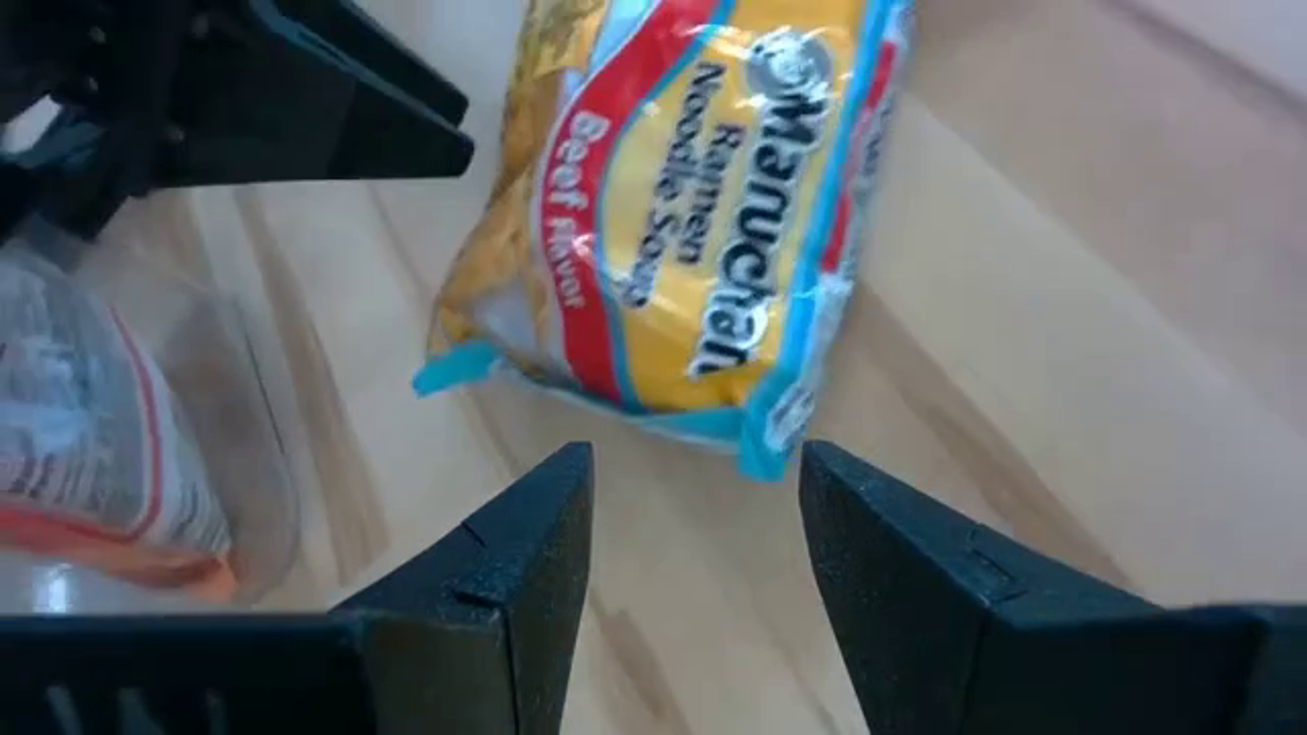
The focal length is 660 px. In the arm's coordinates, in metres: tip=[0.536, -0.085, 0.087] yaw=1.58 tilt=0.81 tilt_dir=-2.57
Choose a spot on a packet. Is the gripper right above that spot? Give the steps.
Packet: pixel (685, 225)
Going straight down, the gripper lands at: (831, 512)
Offset right in the picture ≈ -0.019 m
Offset up in the picture ≈ 0.067 m
Picture right, in the arm's axes = (cos(yaw), sin(yaw)) = (cos(1.58), sin(1.58)) = (-0.009, 1.000)
Picture up, in the arm's axes = (-sin(yaw), cos(yaw)) = (-1.000, -0.009)
Move = offset right × picture right + offset up × picture up = -0.019 × (-0.009, 1.000) + 0.067 × (-1.000, -0.009) = (-0.067, -0.020) m
Goal = tip + move = (0.536, -0.085) + (-0.067, -0.020) = (0.469, -0.105) m
Distance to move = √((-0.067)² + (-0.020)²) = 0.070 m
Lined up (within 0.02 m)? 0.070 ≥ 0.02, so no
